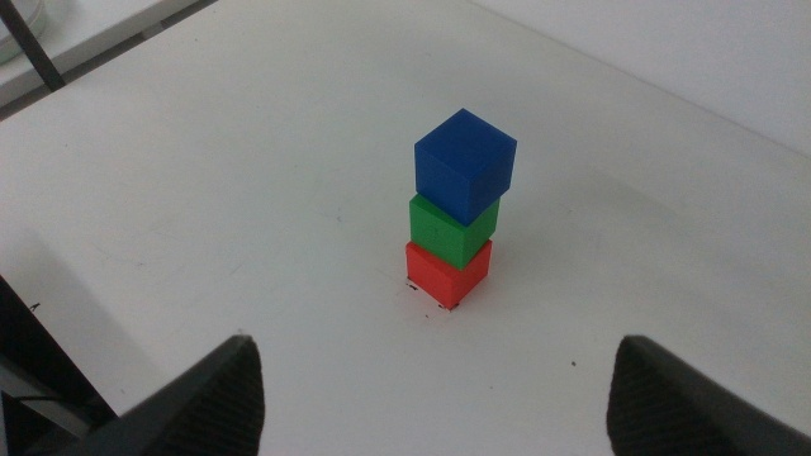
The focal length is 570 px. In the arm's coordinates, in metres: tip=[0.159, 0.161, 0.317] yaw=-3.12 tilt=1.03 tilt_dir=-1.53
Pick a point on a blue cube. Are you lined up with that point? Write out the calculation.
Blue cube: at (465, 151)
Spot straight below the gripper: below the image
Offset right in the image ≈ 0.027 m
Offset up in the image ≈ 0.221 m
Image right, in the arm's axes = (cos(yaw), sin(yaw)) = (cos(-3.12), sin(-3.12)) = (-1.000, -0.022)
Image up, in the arm's axes = (-sin(yaw), cos(yaw)) = (0.022, -1.000)
Move = offset right × image right + offset up × image up = 0.027 × (-1.000, -0.022) + 0.221 × (0.022, -1.000) = (-0.022, -0.222) m
New position = tip + move = (0.159, 0.161) + (-0.022, -0.222) = (0.137, -0.061) m
Length of the move = √((-0.022)² + (-0.222)²) = 0.223 m
Lined up (within 0.02 m)? 0.223 ≥ 0.02, so no
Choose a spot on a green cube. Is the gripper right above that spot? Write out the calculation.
Green cube: at (451, 240)
Spot straight below the gripper: below the image
Offset right in the image ≈ 0.020 m
Offset up in the image ≈ 0.202 m
Image right, in the arm's axes = (cos(yaw), sin(yaw)) = (cos(-3.12), sin(-3.12)) = (-1.000, -0.022)
Image up, in the arm's axes = (-sin(yaw), cos(yaw)) = (0.022, -1.000)
Move = offset right × image right + offset up × image up = 0.020 × (-1.000, -0.022) + 0.202 × (0.022, -1.000) = (-0.016, -0.202) m
New position = tip + move = (0.159, 0.161) + (-0.016, -0.202) = (0.143, -0.041) m
Length of the move = √((-0.016)² + (-0.202)²) = 0.203 m
Lined up (within 0.02 m)? 0.203 ≥ 0.02, so no
